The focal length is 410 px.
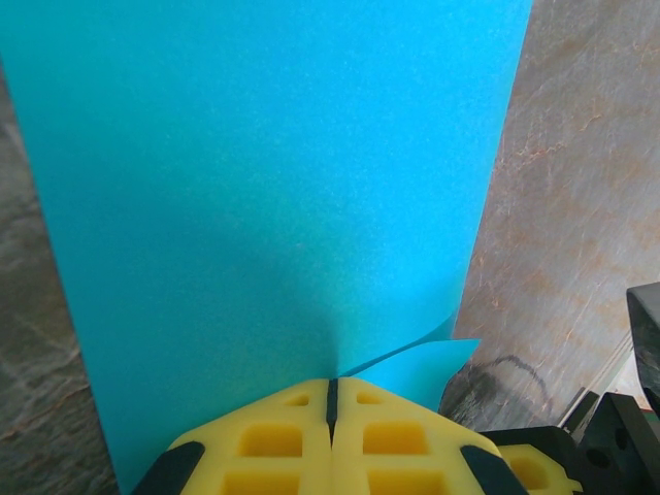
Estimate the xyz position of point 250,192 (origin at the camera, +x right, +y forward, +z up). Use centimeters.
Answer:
(-1.1, 6.1, 0.8)

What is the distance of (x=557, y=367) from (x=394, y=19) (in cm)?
27.8

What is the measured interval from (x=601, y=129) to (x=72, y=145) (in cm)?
18.5

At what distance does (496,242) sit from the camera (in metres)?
0.130

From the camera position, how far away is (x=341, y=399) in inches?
3.08

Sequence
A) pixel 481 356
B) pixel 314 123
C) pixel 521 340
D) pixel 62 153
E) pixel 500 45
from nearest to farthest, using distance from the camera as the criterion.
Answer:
1. pixel 62 153
2. pixel 314 123
3. pixel 500 45
4. pixel 481 356
5. pixel 521 340

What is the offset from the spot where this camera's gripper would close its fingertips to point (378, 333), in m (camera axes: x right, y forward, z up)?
(0.012, 0.006, 0.014)

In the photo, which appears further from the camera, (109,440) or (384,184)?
(384,184)

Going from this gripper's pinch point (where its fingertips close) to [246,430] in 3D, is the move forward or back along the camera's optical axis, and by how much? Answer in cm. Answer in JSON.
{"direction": "back", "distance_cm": 2.4}

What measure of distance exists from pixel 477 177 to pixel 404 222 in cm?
2.9

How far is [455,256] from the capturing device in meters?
0.111

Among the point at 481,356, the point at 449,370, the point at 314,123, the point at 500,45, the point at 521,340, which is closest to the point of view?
the point at 314,123

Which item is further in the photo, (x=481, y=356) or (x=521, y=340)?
(x=521, y=340)

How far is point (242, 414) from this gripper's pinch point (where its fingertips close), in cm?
2.7

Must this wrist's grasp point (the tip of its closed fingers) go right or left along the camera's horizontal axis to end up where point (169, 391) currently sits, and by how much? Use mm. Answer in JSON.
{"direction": "left", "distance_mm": 26}

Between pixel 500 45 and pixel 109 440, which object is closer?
pixel 109 440

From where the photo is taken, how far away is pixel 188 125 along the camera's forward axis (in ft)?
0.170

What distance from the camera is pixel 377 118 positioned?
73 millimetres

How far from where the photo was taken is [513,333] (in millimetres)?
176

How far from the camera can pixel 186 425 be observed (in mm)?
70

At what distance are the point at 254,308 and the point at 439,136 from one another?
5.3 centimetres

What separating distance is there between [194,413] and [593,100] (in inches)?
6.39

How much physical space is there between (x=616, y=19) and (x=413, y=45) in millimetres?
108

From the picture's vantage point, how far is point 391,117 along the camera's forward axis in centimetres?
7.5

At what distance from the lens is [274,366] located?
0.261ft

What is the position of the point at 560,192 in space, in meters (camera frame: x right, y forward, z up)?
(0.090, 0.154, 0.022)

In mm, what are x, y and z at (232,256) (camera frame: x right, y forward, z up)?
(-14, 64, -1)
